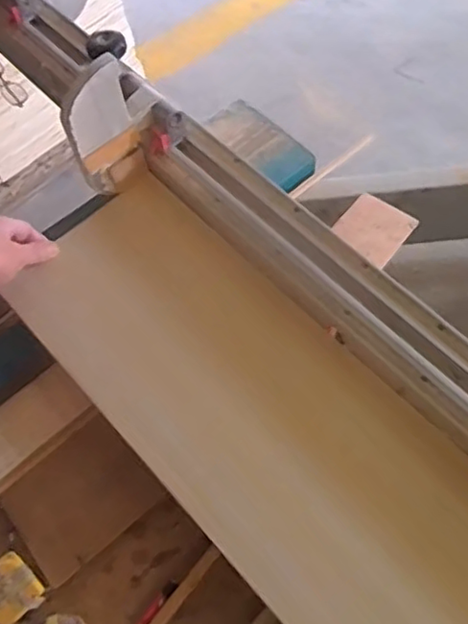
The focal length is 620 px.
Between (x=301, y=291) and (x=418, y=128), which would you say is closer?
(x=301, y=291)

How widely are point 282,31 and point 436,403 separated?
1583 mm

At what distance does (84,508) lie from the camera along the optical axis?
0.62m

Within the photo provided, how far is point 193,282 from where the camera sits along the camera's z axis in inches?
28.70

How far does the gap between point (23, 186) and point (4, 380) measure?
1141 mm

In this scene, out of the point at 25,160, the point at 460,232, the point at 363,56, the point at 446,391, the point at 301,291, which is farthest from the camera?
the point at 363,56

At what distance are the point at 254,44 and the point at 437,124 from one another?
591mm

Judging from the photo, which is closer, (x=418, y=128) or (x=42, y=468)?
(x=42, y=468)

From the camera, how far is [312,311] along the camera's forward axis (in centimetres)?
62.6

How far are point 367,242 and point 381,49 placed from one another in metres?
1.32

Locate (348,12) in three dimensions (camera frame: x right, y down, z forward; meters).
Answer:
(0.352, -0.922, 1.877)

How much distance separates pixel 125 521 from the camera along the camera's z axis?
2.012 feet

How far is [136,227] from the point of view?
0.73 m

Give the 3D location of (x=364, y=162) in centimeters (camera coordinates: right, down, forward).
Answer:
(34.7, -39.6, 162.6)

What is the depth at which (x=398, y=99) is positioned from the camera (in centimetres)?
175.1

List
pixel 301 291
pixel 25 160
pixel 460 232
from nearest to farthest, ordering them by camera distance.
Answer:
pixel 301 291, pixel 460 232, pixel 25 160

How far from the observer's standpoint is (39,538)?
61.2 cm

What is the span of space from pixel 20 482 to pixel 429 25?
1.81 m

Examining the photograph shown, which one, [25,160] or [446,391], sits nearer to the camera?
[446,391]

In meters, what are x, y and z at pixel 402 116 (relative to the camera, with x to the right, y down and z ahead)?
(0.476, -0.552, 1.723)

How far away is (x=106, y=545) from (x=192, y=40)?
1717mm

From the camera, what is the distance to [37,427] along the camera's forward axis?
64.6 centimetres

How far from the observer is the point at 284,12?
1881 mm
